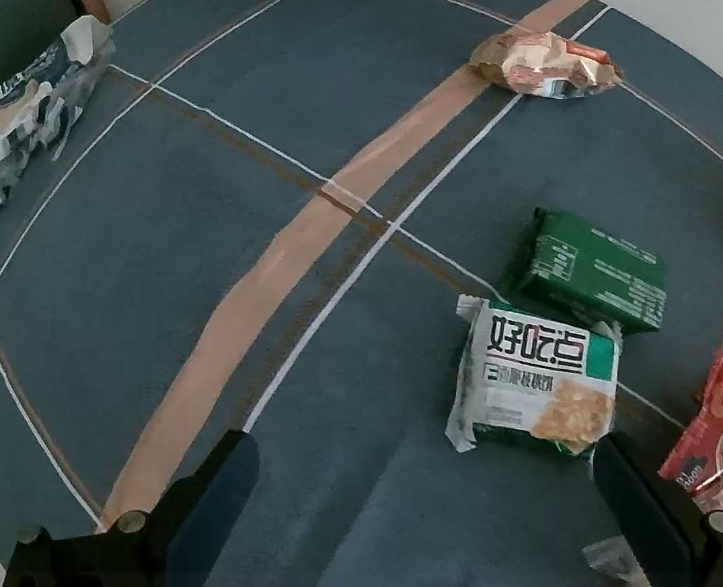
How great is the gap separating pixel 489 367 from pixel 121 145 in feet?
0.908

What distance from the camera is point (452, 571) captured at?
0.143 m

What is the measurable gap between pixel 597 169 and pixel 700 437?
16.7cm

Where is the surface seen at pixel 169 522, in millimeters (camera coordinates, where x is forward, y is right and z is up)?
(68, -41, -45)

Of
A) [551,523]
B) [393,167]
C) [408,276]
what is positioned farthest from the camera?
[393,167]

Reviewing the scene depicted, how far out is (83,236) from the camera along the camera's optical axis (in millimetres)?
220

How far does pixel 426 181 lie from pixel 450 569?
0.622 feet

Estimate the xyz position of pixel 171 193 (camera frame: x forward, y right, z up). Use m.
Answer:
(0.224, -0.114, 0.060)

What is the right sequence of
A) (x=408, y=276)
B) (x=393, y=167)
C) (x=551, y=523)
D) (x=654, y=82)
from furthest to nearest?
(x=654, y=82), (x=393, y=167), (x=408, y=276), (x=551, y=523)

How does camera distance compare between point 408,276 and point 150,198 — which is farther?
point 150,198

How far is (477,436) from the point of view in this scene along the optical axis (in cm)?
15.4

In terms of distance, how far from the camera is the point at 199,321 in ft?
0.631

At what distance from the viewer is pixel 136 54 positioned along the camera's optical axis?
0.295m

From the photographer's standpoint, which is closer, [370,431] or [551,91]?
[370,431]

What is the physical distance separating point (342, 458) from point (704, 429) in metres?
0.157

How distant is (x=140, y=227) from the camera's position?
0.217m

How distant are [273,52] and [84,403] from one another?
263 millimetres

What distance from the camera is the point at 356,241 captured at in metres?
0.203

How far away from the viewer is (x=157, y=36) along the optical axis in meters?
0.303

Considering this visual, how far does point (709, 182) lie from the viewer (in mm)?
211

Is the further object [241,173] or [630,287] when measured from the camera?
[241,173]

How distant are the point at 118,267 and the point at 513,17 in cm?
35.3

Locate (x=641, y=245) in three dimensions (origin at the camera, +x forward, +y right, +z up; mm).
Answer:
(194, 156, 30)
